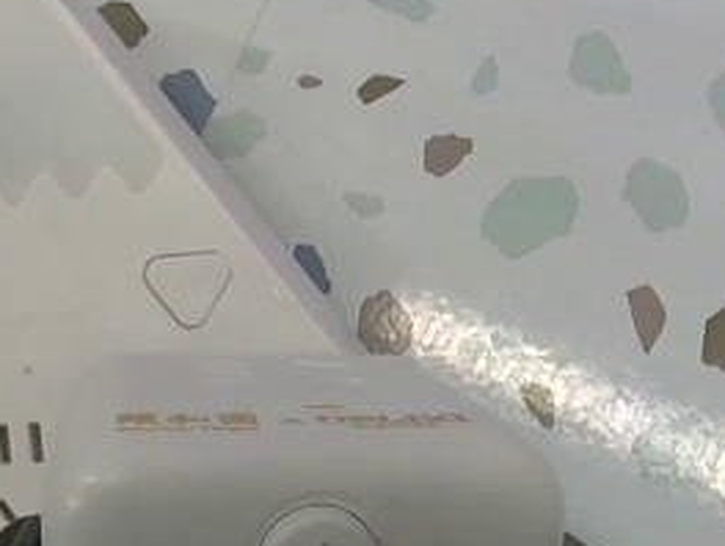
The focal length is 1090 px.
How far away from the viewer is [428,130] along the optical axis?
24.0 centimetres

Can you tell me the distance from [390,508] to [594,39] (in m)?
0.156

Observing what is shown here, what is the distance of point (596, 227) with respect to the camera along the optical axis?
233 mm

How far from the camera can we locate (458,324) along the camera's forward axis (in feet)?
0.759

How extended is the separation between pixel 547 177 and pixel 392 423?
0.130 meters

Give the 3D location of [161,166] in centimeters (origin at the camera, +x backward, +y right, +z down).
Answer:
(-19.7, -3.6, -1.9)

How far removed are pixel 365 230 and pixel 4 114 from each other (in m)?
0.078

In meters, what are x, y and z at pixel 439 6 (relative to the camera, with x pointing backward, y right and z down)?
(-0.245, 0.016, -0.057)

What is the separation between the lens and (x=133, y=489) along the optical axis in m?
0.106

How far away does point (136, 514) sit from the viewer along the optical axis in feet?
0.347

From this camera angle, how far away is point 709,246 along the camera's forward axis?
231 millimetres

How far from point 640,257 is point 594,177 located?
0.064ft

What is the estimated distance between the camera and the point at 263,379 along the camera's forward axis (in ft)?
0.453

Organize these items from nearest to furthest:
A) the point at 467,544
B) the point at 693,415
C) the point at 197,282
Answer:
the point at 467,544 → the point at 197,282 → the point at 693,415

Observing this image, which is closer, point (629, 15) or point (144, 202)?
point (144, 202)

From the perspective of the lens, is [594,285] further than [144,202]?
Yes

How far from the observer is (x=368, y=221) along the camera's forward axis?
0.777ft

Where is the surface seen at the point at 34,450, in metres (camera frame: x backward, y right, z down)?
(-0.198, -0.062, 0.033)

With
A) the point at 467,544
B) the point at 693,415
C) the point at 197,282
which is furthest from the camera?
the point at 693,415

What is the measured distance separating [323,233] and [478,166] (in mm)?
36

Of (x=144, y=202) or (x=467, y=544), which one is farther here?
(x=144, y=202)

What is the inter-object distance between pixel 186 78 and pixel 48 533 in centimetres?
15.5

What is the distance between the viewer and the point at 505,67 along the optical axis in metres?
0.241
